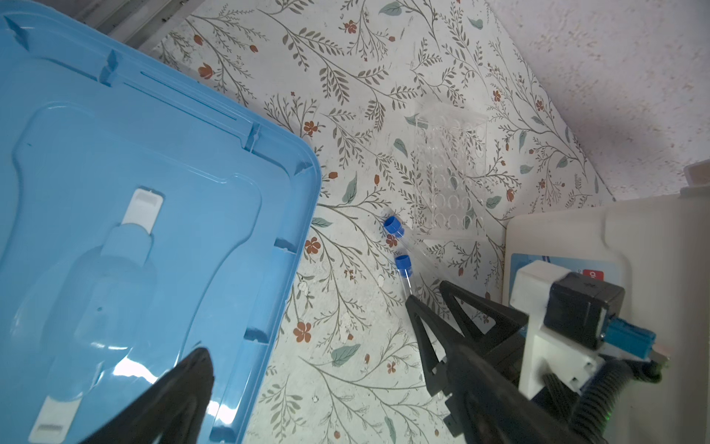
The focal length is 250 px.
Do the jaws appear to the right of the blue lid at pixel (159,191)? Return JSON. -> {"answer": true}
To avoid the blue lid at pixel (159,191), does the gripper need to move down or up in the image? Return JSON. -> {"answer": "down"}
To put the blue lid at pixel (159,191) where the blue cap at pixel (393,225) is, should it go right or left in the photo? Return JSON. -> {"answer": "right"}
